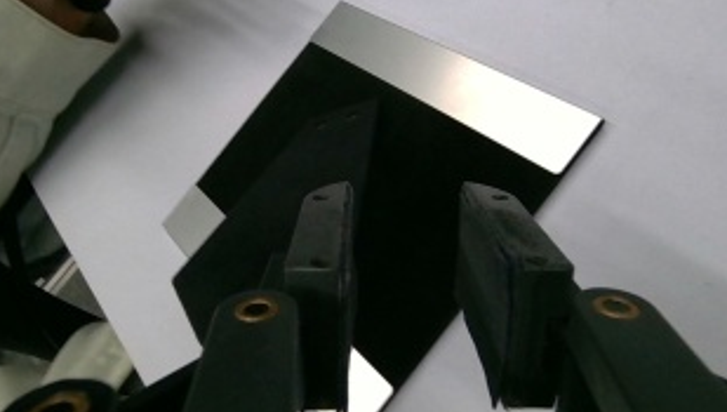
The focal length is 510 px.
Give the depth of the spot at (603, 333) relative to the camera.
about 65 mm
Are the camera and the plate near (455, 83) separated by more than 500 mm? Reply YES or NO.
NO
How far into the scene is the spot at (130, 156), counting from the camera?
about 312 mm
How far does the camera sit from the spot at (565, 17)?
about 218 mm
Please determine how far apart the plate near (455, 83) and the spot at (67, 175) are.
about 261 mm
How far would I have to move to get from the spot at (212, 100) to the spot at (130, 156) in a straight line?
about 65 mm
